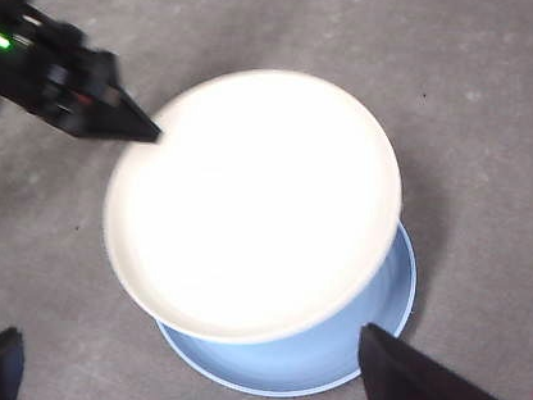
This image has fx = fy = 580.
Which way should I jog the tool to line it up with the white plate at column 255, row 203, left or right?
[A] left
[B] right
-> B
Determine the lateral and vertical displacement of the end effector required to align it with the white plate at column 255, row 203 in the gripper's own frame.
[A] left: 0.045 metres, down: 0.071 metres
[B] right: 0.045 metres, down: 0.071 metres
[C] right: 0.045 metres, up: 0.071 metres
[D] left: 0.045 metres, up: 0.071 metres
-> B
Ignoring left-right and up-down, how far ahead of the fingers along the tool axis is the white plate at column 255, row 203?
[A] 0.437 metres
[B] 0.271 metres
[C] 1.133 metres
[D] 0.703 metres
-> B
